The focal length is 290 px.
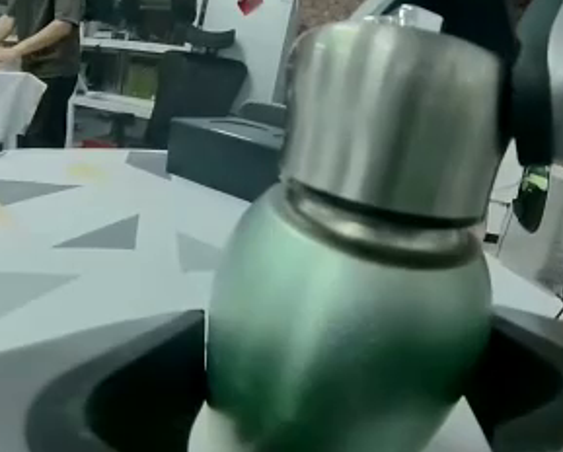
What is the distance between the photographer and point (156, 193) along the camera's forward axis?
0.306m

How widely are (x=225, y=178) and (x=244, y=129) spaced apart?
78mm

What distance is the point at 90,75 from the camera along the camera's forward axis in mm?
2032

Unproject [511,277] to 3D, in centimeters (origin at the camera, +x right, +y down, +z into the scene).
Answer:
(23.0, 6.3, 24.8)

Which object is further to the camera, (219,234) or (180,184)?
(180,184)

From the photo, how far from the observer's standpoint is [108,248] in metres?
0.203

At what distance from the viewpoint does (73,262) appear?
0.594 feet

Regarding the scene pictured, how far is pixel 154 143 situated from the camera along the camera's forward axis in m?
1.585

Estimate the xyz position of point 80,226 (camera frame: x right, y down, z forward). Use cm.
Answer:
(-15.8, 0.6, 21.9)

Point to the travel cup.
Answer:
(339, 320)

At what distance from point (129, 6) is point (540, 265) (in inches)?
144.90

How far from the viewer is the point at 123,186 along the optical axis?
30.7 cm

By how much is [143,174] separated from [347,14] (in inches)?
90.19

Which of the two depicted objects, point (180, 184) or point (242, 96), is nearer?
point (180, 184)

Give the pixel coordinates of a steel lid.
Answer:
(392, 115)

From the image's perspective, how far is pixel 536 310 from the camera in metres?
0.196

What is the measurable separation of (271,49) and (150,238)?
1677 millimetres

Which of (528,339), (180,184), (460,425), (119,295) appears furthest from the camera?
(180,184)

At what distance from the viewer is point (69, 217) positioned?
0.227m
